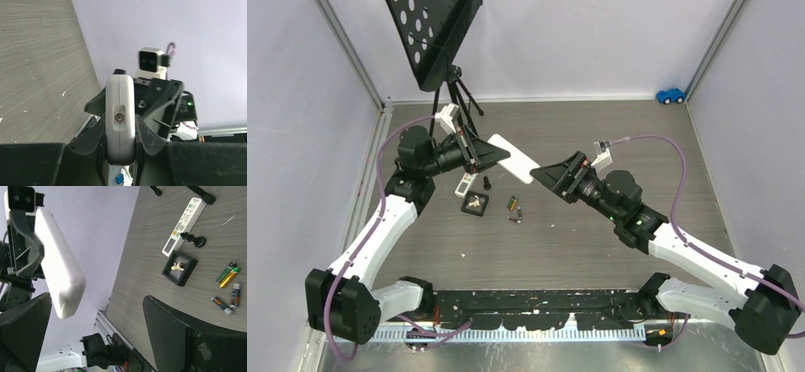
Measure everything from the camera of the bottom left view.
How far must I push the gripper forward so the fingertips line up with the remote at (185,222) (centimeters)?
around 28.3 cm
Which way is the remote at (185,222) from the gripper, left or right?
right
